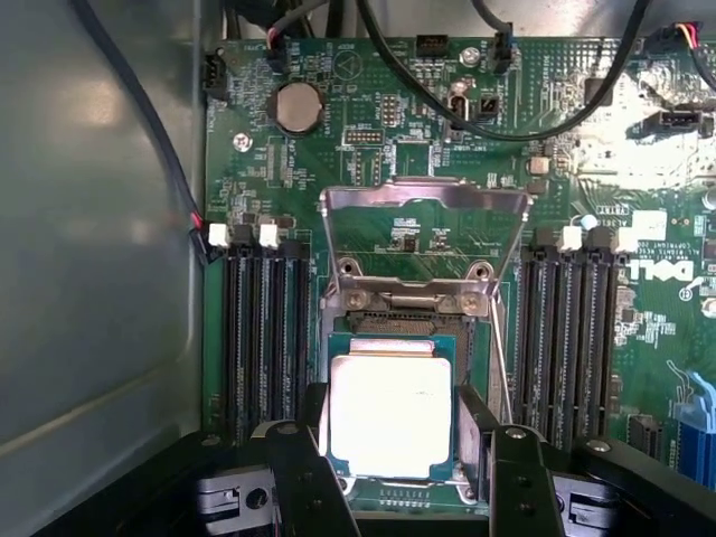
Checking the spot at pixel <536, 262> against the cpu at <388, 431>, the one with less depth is the cpu at <388, 431>.
